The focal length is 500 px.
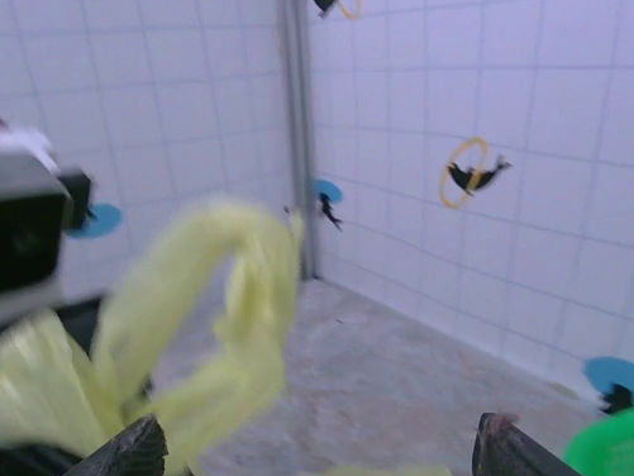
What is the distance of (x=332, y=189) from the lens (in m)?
0.898

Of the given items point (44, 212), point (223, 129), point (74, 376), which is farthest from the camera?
point (223, 129)

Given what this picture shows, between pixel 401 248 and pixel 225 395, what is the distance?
0.701 m

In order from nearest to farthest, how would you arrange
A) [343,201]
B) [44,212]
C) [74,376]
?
[74,376]
[44,212]
[343,201]

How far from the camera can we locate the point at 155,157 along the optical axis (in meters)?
0.756

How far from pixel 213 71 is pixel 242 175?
6.87 inches

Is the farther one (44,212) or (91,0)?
(91,0)

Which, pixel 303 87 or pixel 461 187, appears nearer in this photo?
pixel 461 187

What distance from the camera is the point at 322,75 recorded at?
2.750 ft

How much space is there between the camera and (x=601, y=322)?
568mm

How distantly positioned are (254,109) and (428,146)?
1.016ft

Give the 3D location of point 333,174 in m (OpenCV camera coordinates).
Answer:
(0.029, -0.112, 0.884)

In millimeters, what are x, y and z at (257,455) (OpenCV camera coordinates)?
(-64, 235, 523)

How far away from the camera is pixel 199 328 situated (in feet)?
2.578

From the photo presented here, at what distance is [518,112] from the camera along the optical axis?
58.8cm

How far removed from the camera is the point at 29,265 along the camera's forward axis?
6.08 inches

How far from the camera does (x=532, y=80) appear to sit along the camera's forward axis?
1.856ft

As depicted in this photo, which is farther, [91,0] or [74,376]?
[91,0]

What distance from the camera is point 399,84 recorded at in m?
0.716

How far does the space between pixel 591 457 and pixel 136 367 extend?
1.316 ft

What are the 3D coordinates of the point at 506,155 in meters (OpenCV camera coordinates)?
(0.232, -0.101, 0.612)

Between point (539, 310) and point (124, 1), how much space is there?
2.247 feet

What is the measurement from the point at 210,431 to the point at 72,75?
676mm
